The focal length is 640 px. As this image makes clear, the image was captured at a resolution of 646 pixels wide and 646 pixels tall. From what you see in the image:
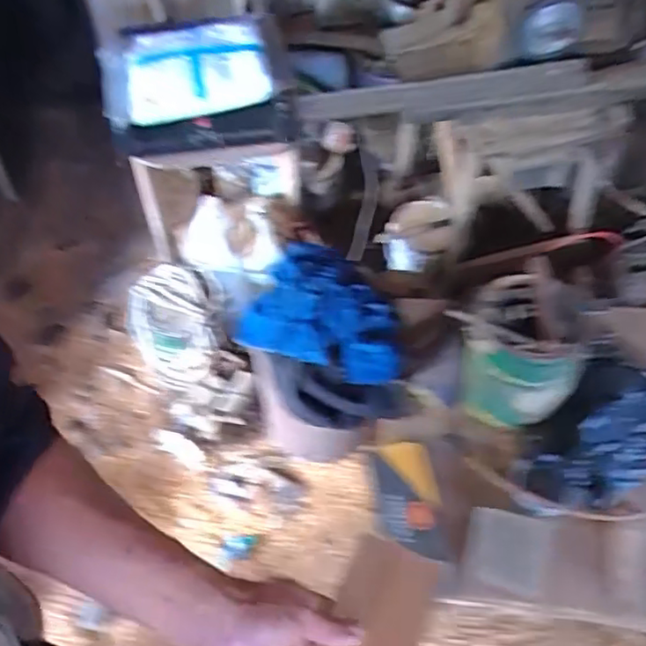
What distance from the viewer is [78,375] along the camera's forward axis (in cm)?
190.2

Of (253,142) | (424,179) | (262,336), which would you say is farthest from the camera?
(424,179)

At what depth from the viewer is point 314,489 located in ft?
5.151

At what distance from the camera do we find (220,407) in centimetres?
157.0

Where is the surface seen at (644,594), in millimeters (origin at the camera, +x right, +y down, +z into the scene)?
(517, 437, 1024)

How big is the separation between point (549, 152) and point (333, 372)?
2.027ft

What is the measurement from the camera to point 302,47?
7.637 feet

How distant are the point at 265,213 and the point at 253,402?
1.786ft

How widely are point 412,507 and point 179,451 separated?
71.8cm

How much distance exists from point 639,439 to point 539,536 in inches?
10.12

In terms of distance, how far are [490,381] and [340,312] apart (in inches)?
11.97

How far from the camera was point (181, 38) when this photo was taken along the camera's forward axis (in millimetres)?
1766

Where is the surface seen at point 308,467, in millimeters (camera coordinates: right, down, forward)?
(-37, 365, 1604)

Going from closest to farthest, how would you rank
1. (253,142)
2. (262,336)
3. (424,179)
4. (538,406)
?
(538,406), (262,336), (253,142), (424,179)

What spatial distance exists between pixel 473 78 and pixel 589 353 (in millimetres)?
579

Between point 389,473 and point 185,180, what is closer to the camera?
point 389,473

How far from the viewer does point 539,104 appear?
1.237 meters

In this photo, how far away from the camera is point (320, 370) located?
3.956 feet

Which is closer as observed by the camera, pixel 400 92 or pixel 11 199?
pixel 400 92

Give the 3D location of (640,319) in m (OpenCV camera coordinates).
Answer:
(0.662, -0.006, 1.329)

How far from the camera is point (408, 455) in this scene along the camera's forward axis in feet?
3.792

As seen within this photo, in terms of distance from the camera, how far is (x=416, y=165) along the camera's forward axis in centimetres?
211.8
